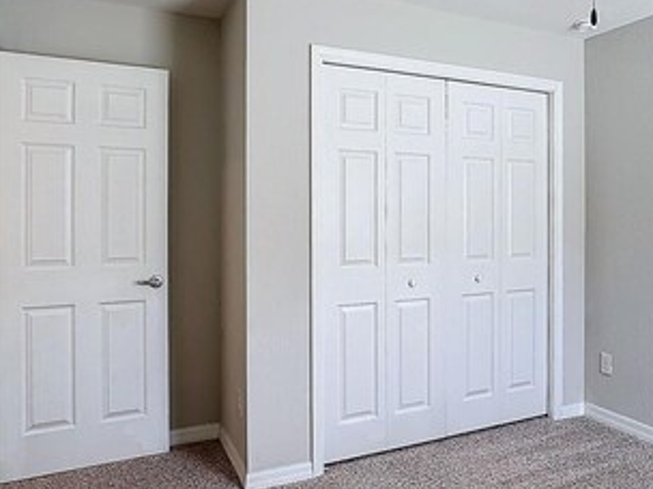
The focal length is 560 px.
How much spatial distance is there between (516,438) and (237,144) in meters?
2.19

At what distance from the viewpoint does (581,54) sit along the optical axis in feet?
10.7

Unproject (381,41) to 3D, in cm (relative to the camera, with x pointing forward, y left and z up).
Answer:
(284, -30, 105)

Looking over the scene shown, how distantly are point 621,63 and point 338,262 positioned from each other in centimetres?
201

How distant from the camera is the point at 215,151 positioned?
3.28 meters

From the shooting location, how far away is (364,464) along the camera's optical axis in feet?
9.52

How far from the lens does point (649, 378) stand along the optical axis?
293cm

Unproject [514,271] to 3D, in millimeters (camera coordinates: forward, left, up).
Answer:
(3256, -1146, -157)

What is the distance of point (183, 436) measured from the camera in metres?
3.28

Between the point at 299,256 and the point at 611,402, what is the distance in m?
2.08

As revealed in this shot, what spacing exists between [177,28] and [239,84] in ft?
2.34

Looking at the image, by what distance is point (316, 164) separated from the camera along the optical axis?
8.95 feet

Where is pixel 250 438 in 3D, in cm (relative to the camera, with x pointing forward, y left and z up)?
(268, 31, -87)

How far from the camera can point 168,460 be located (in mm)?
3073

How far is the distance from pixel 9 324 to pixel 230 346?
3.27 feet

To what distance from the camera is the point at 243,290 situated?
2701 millimetres

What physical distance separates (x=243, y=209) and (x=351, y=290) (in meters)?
0.69

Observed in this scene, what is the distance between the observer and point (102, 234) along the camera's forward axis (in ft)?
9.91
